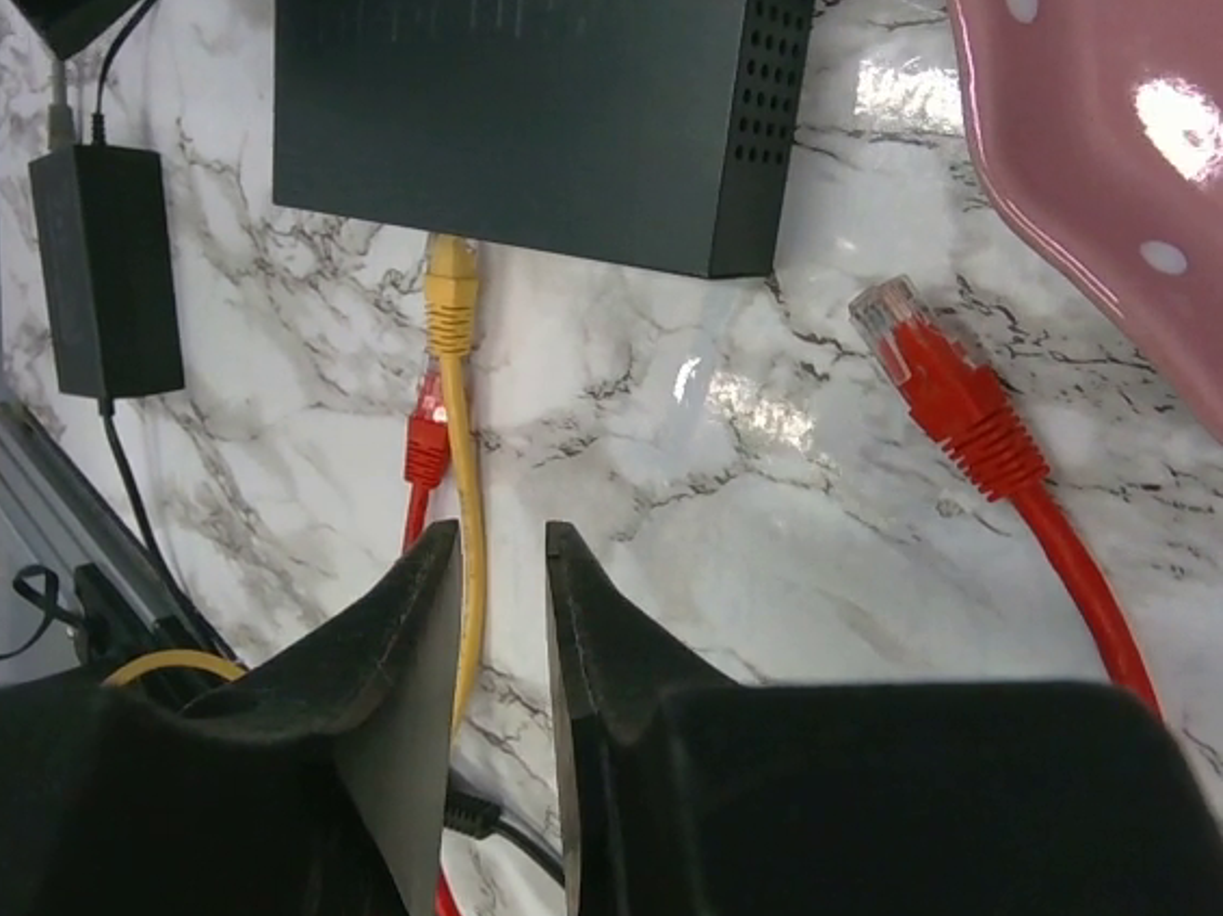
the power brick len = 10 cm
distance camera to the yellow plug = 22 cm
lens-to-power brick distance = 35 cm
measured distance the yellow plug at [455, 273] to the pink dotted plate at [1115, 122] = 15 cm
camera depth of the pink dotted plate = 13 cm
